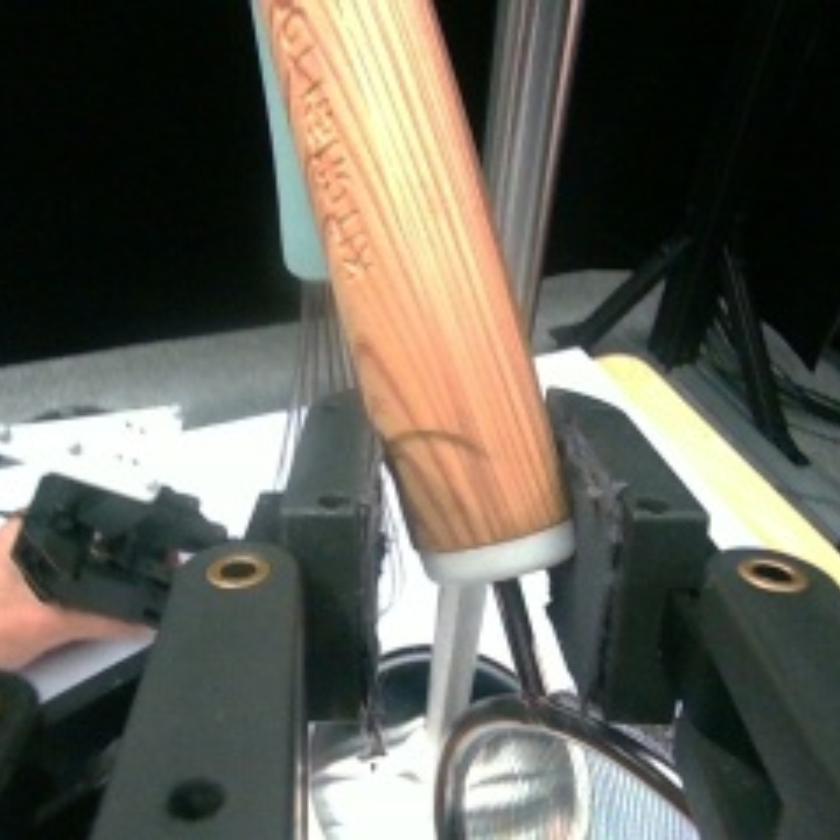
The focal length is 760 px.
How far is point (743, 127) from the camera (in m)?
1.275
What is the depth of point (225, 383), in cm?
148.7
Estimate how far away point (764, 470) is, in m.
1.443
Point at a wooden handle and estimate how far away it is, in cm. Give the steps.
Location: (449, 386)
Edge pixels: (336, 287), (495, 244)
Apparent size = sqrt((495 - 336)**2 + (287 - 244)**2) = 165 px
Real size ~ 2.0 cm
Distance from the camera = focal length * real size / apparent size = 760 * 2.0 / 165 = 9.2 cm
